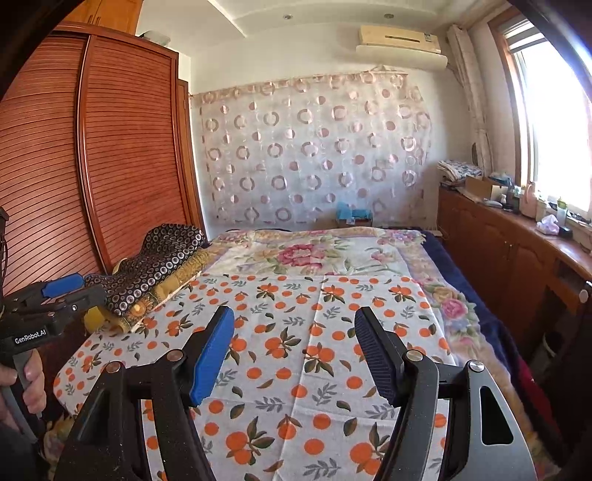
Q: Tell me the distance from the camera to point <144, 369>. Roughly is fine.
A: 7 cm.
Q: How far away does point <336, 271> sit from the point where this was shot? Roughly is fine.
A: 104 cm.
Q: For this image, determine the depth of point <260, 68>. Roughly is fine.
A: 166 cm.
